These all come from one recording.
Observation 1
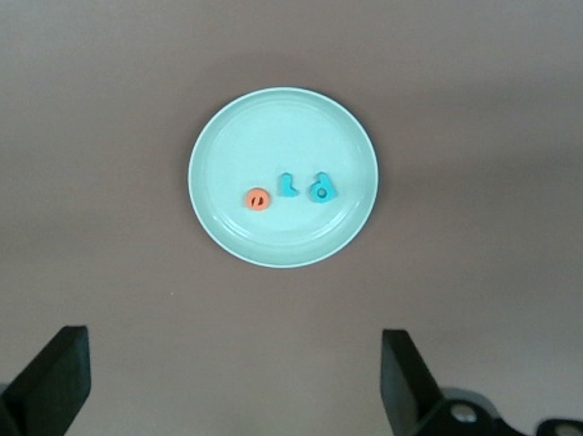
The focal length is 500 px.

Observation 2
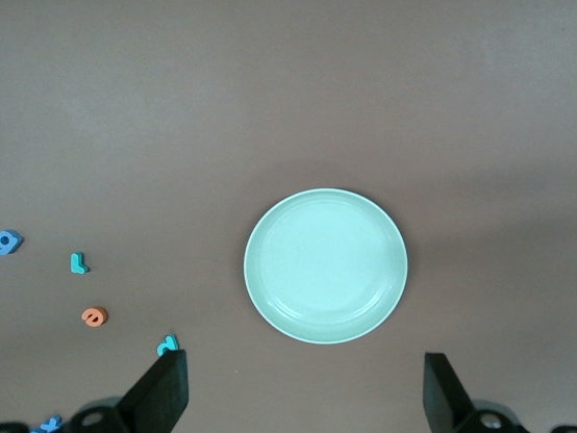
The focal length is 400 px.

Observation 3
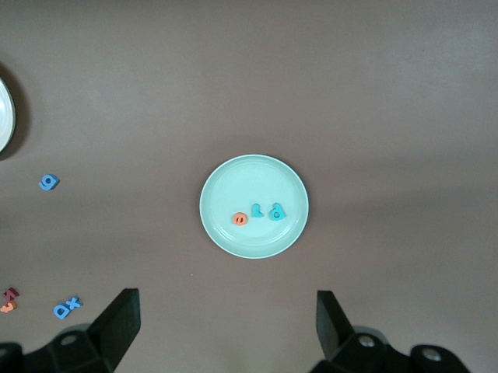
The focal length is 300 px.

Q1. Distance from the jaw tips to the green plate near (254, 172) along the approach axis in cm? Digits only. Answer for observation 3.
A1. 39.7

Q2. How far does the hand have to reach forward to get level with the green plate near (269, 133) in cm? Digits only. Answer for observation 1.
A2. 37.0

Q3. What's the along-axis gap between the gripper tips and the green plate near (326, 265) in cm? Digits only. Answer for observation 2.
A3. 34.3

